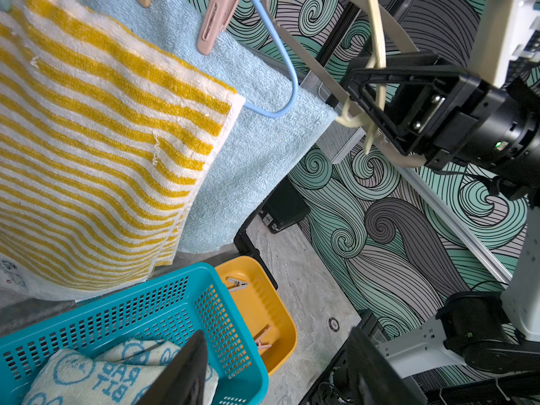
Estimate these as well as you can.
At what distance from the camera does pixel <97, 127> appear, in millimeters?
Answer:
Roughly 175 millimeters.
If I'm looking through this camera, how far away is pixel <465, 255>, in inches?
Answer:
Roughly 24.4 inches.
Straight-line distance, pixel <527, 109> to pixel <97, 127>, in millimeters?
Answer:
Roughly 341 millimeters.
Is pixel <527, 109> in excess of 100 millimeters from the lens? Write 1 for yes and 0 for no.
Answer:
1
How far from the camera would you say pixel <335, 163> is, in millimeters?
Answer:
Roughly 761 millimeters.
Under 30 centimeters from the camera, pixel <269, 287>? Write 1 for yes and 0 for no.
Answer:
0
